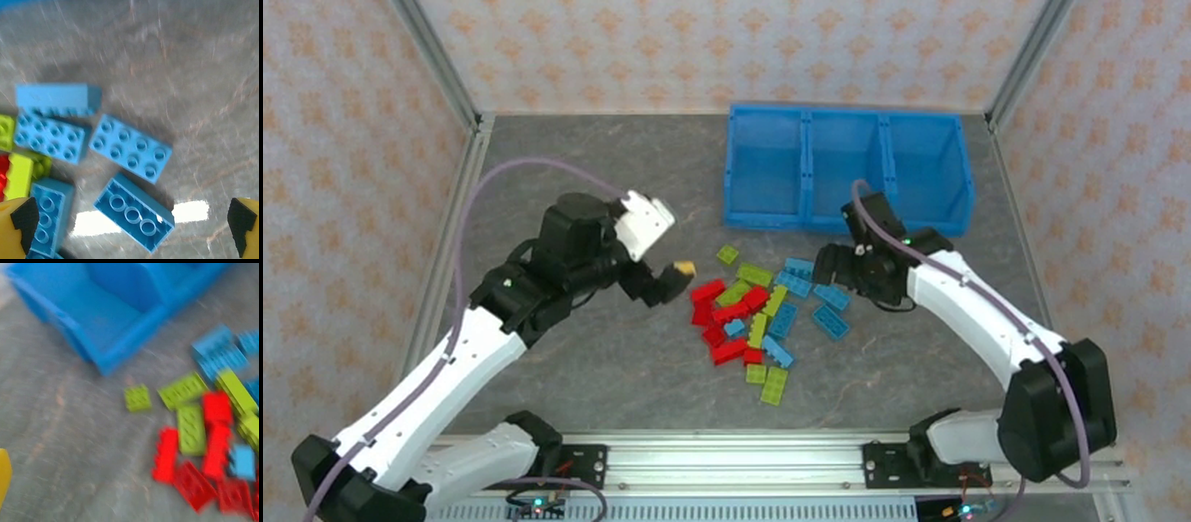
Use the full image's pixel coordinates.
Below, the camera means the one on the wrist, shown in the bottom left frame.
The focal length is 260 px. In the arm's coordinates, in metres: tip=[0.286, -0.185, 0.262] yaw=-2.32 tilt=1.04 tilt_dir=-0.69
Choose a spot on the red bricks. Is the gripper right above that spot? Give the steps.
Red bricks: at (189, 469)
Spot straight below the gripper: (163, 511)
Offset right in the image ≈ 0.035 m
Offset up in the image ≈ 0.042 m
Image right, in the arm's axes = (cos(yaw), sin(yaw)) = (cos(-2.32), sin(-2.32)) = (-0.681, -0.732)
Image up, in the arm's axes = (-sin(yaw), cos(yaw)) = (0.732, -0.681)
Move = offset right × image right + offset up × image up = 0.035 × (-0.681, -0.732) + 0.042 × (0.732, -0.681) = (0.007, -0.054) m
New position = tip + move = (0.286, -0.185) + (0.007, -0.054) = (0.293, -0.239) m
Distance to move = √(0.007² + (-0.054)²) = 0.054 m
Lined up (within 0.02 m)? 0.054 ≥ 0.02, so no
